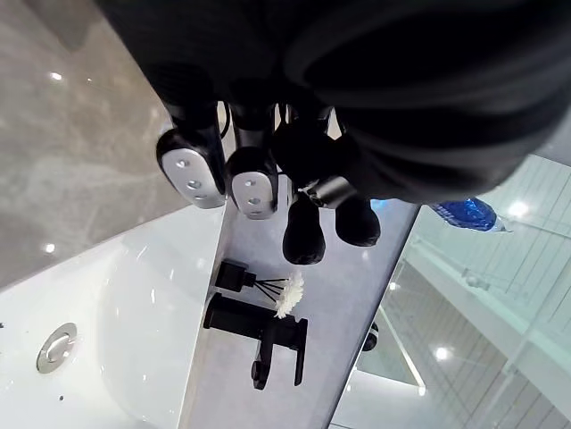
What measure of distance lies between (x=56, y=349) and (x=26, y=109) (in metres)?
0.334

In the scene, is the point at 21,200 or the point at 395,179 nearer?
the point at 395,179

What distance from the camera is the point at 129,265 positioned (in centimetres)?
34.0

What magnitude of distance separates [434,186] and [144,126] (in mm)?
158

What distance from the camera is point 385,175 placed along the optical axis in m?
0.069

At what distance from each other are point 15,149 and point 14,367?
281 millimetres

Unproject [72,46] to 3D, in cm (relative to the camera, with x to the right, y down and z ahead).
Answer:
(-8.5, -6.8, 10.1)

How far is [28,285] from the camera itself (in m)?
0.241

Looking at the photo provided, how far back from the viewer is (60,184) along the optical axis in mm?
116

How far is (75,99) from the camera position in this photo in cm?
10.9

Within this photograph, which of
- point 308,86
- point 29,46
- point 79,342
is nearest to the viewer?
point 308,86

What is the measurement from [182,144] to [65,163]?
0.066 m

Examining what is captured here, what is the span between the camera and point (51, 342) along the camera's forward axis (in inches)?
11.62

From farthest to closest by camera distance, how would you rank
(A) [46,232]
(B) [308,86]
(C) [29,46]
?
(A) [46,232] → (C) [29,46] → (B) [308,86]

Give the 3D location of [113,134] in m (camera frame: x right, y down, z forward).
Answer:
(-0.091, -0.045, 0.134)

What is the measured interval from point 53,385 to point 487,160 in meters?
0.455

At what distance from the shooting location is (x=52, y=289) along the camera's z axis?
0.276 metres

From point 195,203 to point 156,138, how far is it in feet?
0.257

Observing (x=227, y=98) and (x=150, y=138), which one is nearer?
(x=227, y=98)

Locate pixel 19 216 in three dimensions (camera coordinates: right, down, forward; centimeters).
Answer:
(-10.7, -0.3, 10.2)

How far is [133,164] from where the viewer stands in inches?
6.23

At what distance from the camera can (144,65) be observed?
6.5cm

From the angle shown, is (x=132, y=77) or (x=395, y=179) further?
(x=132, y=77)
